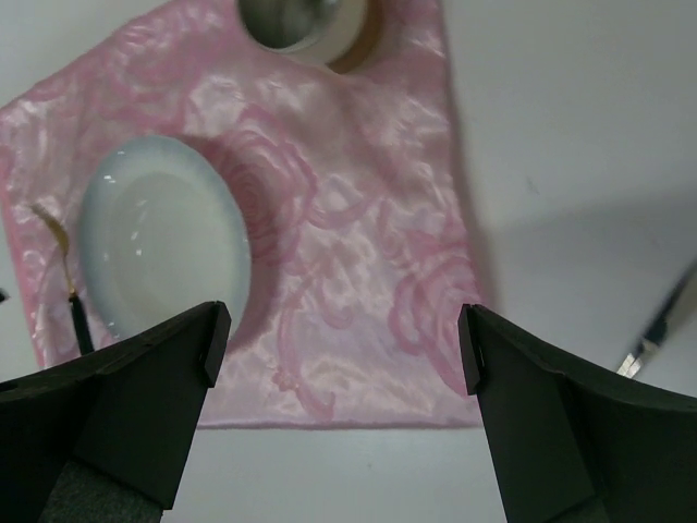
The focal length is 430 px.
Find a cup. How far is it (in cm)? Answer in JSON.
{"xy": [328, 33], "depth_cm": 25.1}
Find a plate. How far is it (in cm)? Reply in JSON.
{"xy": [163, 244], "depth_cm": 41.2}
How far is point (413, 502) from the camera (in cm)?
34.6
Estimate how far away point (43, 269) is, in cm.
49.9
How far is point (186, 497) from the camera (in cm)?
45.0
